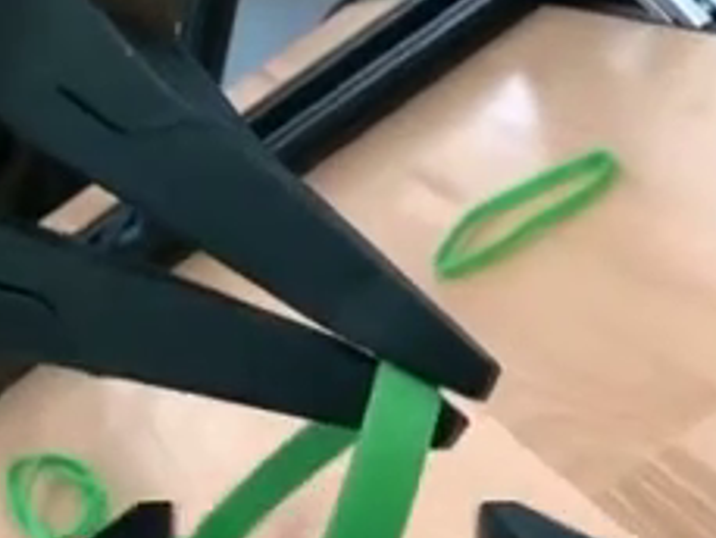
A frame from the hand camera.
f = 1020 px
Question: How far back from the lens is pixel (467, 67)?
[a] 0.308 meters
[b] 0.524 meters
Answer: [b] 0.524 meters

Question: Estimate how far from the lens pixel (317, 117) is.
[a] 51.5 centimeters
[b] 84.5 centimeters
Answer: [a] 51.5 centimeters

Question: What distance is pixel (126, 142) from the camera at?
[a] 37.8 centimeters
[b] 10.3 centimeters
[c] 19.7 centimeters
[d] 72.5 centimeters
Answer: [b] 10.3 centimeters

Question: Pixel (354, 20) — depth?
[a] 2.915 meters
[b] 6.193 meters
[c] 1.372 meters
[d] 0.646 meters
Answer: [d] 0.646 meters

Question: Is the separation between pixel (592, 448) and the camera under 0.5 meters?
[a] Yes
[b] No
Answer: [a] Yes

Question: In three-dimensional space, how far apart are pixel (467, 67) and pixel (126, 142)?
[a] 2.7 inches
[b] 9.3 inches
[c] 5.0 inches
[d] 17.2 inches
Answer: [d] 17.2 inches

